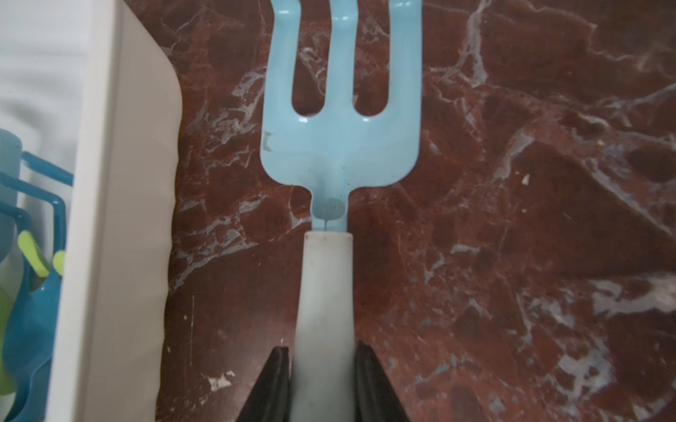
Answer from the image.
Checking: how far is the light blue hand rake located at 338,144 from pixel 31,258?
(A) 10.0 in
(B) 15.3 in
(C) 4.3 in
(D) 6.5 in
(D) 6.5 in
From this vantage point, how far off is pixel 170,101?
(A) 4.9 in
(B) 2.5 in
(C) 9.5 in
(A) 4.9 in
Say the depth of the light blue hand rake located at 338,144.
(A) 10.8 in
(B) 20.3 in
(C) 38.3 in
(D) 5.7 in
(D) 5.7 in
What depth would a depth sensor at the camera report for pixel 31,258?
(A) 9.0 in
(B) 4.7 in
(C) 2.4 in
(D) 17.5 in
(B) 4.7 in
